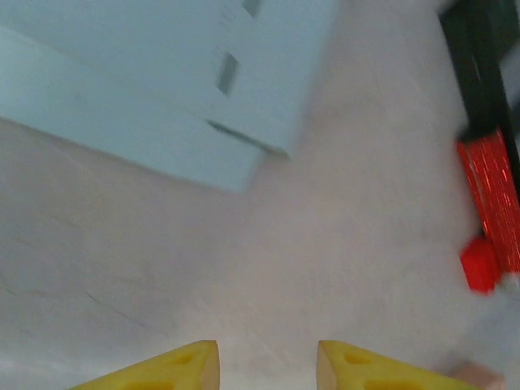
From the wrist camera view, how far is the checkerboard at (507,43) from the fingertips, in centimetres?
roughly 35.2 centimetres
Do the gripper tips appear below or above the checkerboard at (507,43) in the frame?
below
